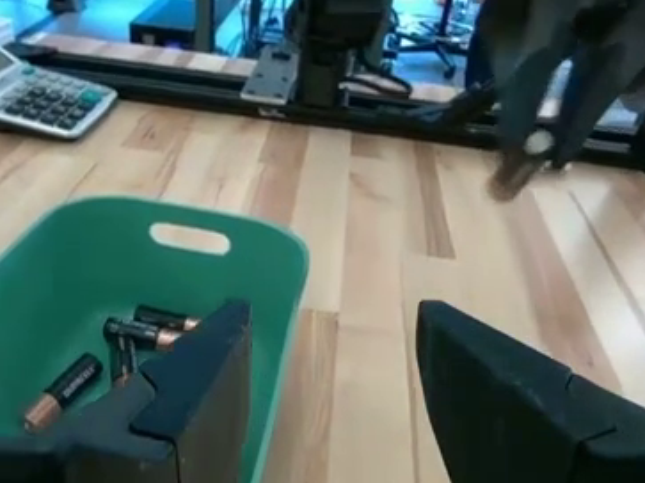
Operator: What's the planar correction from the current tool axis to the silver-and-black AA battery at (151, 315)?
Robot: 0.091 meters left / 0.110 meters down.
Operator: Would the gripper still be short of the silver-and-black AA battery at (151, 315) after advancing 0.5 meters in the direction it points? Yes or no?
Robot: No.
